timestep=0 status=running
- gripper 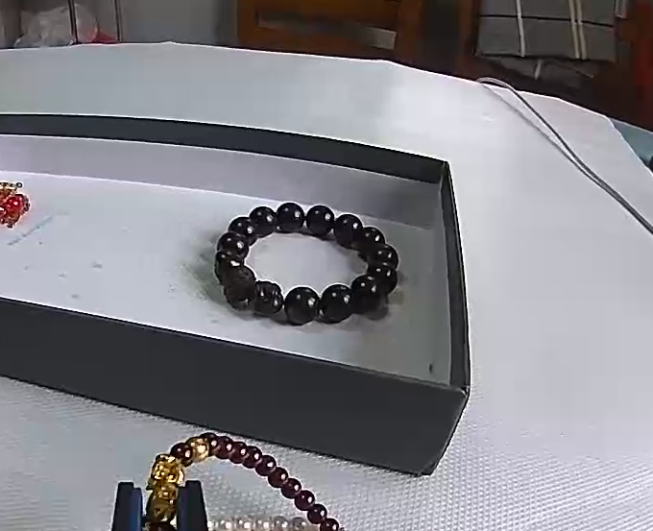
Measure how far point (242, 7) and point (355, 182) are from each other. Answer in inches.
~42.4 inches

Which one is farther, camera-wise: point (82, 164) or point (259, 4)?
point (259, 4)

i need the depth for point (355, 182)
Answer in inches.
~12.4 inches

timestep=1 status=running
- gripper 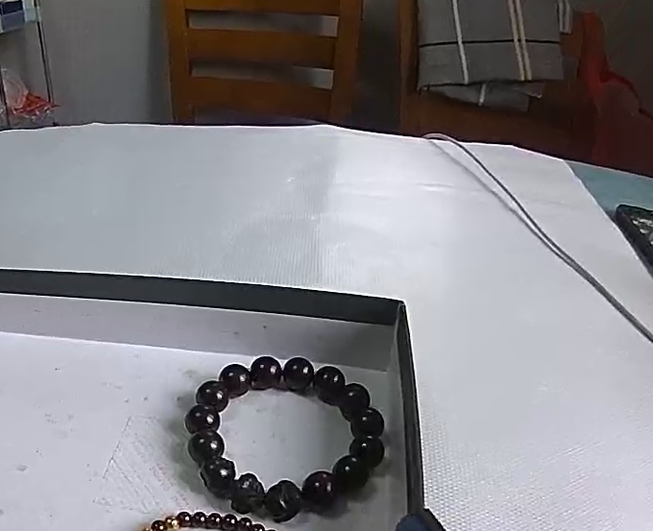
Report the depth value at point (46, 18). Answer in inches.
~45.6 inches

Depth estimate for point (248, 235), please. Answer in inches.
~15.5 inches

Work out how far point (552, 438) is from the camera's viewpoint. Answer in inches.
~10.4 inches

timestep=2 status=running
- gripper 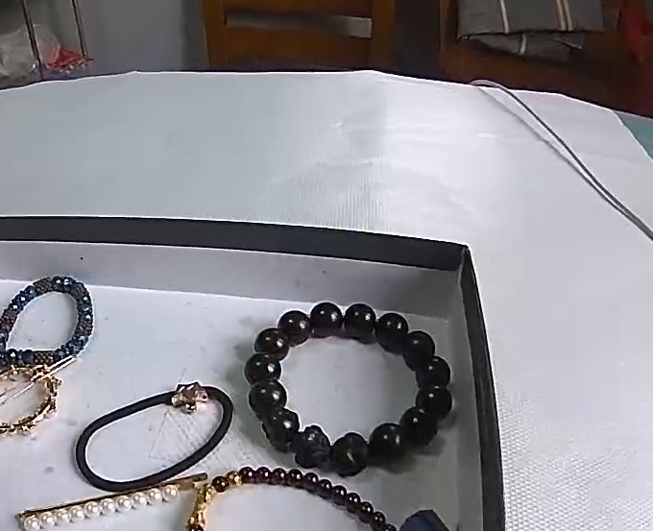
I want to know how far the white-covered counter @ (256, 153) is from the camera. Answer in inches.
~16.4 inches

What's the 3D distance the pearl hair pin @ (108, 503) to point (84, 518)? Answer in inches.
~0.4 inches

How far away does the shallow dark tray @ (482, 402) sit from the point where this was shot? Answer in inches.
~7.6 inches

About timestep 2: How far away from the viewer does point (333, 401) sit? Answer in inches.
~9.1 inches

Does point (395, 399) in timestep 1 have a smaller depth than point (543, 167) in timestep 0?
yes

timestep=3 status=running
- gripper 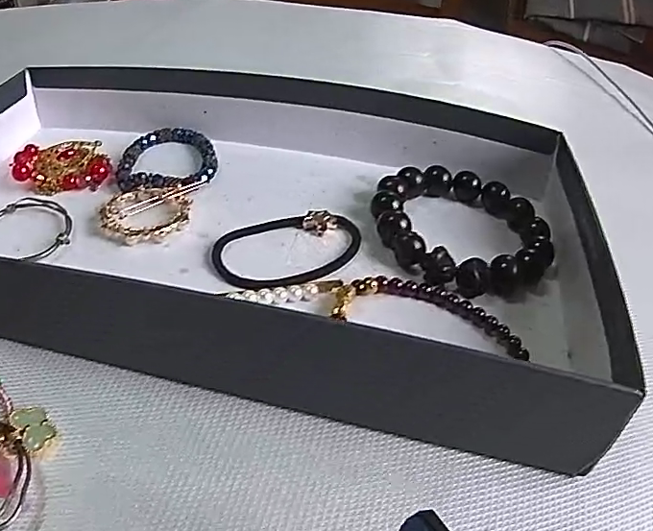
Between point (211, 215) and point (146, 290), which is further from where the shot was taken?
point (211, 215)

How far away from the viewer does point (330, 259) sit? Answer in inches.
~9.3 inches

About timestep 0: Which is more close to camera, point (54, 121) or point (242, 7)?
point (54, 121)

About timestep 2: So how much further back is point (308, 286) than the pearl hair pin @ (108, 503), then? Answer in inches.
~3.7 inches

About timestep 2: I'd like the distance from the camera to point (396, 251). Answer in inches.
~10.3 inches

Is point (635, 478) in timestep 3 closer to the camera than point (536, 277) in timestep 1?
yes

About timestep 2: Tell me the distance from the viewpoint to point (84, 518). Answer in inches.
~7.0 inches

